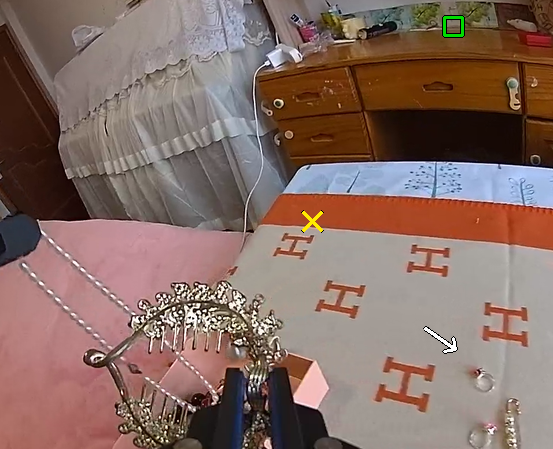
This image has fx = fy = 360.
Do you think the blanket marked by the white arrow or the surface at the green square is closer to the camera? the blanket marked by the white arrow
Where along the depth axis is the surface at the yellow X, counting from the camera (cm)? 48.7 centimeters
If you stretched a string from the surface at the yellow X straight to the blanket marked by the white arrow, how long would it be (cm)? 26.8 centimeters
